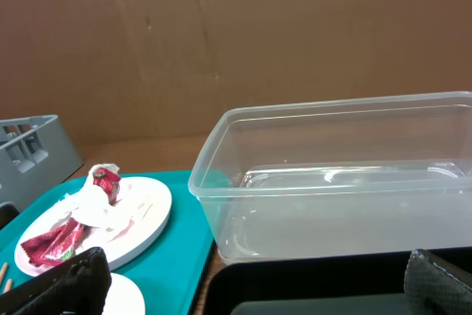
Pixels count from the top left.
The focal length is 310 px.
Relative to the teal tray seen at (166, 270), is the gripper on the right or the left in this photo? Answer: right
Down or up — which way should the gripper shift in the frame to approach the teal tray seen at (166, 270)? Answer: down
